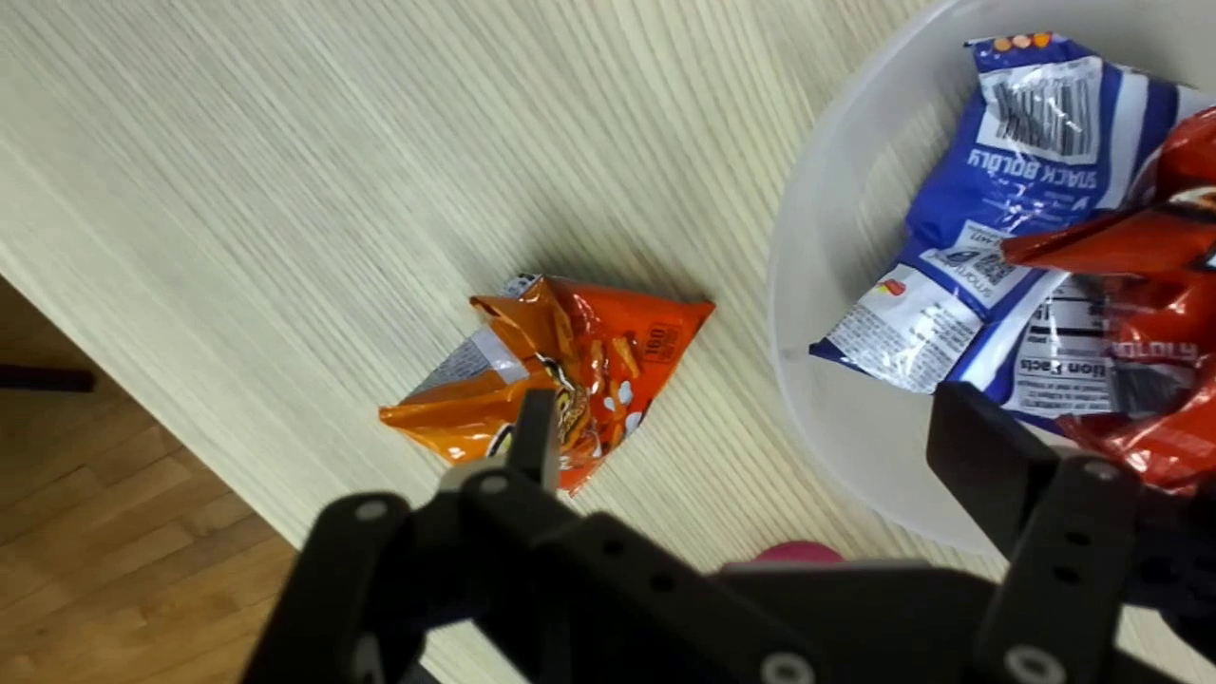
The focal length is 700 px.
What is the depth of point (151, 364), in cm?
32.7
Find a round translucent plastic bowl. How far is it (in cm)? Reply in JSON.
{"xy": [820, 256], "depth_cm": 28.9}
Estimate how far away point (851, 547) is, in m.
0.352
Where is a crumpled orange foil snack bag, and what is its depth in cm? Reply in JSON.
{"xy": [608, 380], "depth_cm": 26.6}
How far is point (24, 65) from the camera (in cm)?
27.9
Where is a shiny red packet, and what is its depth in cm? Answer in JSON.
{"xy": [1173, 318], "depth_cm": 22.0}
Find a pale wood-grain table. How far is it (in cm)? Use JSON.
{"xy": [286, 209], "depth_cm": 29.4}
